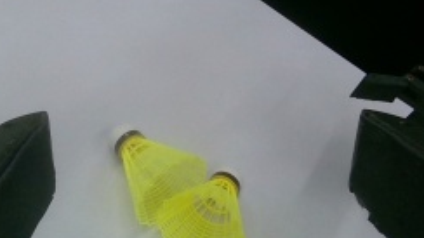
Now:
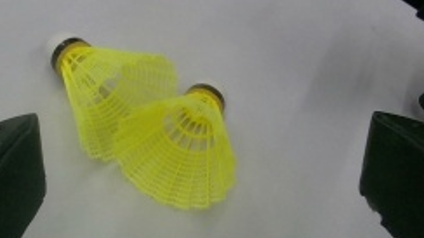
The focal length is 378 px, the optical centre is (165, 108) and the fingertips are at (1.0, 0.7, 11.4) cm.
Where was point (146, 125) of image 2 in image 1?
[181, 202]
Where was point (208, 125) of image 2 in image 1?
[226, 203]
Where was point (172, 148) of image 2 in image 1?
[199, 219]
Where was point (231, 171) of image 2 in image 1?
out of view
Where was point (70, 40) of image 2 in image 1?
[131, 132]
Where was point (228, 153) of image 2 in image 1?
[240, 228]
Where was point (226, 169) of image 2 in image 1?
out of view
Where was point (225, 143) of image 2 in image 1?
[238, 219]
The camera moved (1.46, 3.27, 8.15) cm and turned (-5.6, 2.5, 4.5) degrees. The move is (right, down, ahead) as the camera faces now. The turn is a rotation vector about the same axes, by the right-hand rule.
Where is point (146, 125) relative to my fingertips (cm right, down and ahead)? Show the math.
Match in image 1: (181, 202)
Lens distortion: small
With the camera's turn undone = (181, 202) rotated by (5.6, -2.5, -4.5) degrees = (170, 163)
Shift in y = 163 - 125 = 38 px
Pixels from centre = 163 - 108 = 55 px
Depth = (focal length * move down - pixels from centre * move ahead) / shift = (378 * 3.27 - 55 * 8.15) / 38 = (1236.06 - 448.25) / 38 = 787.81 / 38 = 20.7 cm
Right of the camera = (x - centre x) * depth / focal length = (146 - 165) * 20.7 / 378 = -1.0 cm
Down from the camera = (y - centre y) * depth / focal length = (125 - 108) * 20.7 / 378 = 0.9 cm
Offset = (right, down, depth) - fingertips = (-1.0, 0.9, 20.7) - (1.0, 0.7, 11.4) = (-2.0, 0.2, 9.3) cm
Between the fingers? no
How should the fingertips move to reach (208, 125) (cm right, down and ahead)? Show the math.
Match in image 1: (226, 203)
Lens distortion: small
With the camera's turn undone = (226, 203) rotated by (5.6, -2.5, -4.5) degrees = (214, 160)
Shift in y = 160 - 125 = 35 px
Pixels from centre = 160 - 108 = 52 px
Depth = (focal length * move down - pixels from centre * move ahead) / shift = (378 * 3.27 - 52 * 8.15) / 35 = (1236.06 - 423.8) / 35 = 812.26 / 35 = 23.2 cm
Right of the camera = (x - centre x) * depth / focal length = (208 - 165) * 23.2 / 378 = 2.6 cm
Down from the camera = (y - centre y) * depth / focal length = (125 - 108) * 23.2 / 378 = 1.0 cm
Offset = (right, down, depth) - fingertips = (2.6, 1.0, 23.2) - (1.0, 0.7, 11.4) = (1.6, 0.3, 11.8) cm
Between the fingers? no
